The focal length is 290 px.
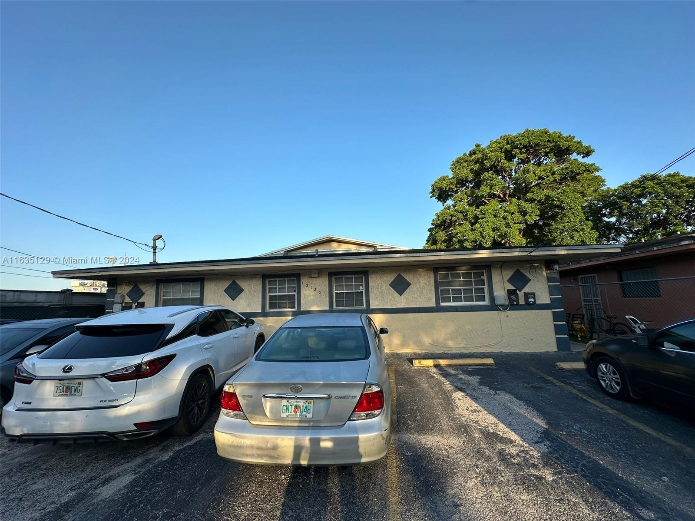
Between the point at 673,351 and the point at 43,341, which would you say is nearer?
the point at 673,351

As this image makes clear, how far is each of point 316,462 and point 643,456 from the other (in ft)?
11.3

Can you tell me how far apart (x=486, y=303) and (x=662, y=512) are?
6.50m

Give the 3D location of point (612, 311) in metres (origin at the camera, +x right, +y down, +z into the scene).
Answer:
(10.83, 2.09, 11.91)

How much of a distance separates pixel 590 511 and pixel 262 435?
2.70 m

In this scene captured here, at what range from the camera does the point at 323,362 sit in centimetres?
302

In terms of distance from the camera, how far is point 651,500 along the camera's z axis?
95.3 inches

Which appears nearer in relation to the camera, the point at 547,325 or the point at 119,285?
the point at 547,325

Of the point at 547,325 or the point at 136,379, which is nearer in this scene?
the point at 136,379

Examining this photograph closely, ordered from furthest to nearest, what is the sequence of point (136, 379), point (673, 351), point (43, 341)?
point (43, 341)
point (673, 351)
point (136, 379)

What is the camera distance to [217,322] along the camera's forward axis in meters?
4.78

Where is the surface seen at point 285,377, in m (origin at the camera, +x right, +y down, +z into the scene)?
(-0.57, 1.07, 2.66)

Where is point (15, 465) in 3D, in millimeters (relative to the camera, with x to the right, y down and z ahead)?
(-3770, 2333, 3311)

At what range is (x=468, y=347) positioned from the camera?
837 cm

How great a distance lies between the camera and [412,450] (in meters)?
3.24

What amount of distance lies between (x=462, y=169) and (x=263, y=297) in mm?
15925

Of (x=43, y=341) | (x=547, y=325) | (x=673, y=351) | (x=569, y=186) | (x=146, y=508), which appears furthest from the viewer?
(x=569, y=186)

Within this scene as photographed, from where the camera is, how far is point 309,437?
240 cm

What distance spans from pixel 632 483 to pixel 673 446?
1217mm

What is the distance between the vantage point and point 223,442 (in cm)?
251

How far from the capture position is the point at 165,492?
8.73 ft

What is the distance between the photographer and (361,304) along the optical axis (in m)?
8.88

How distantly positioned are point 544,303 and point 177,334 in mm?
9144
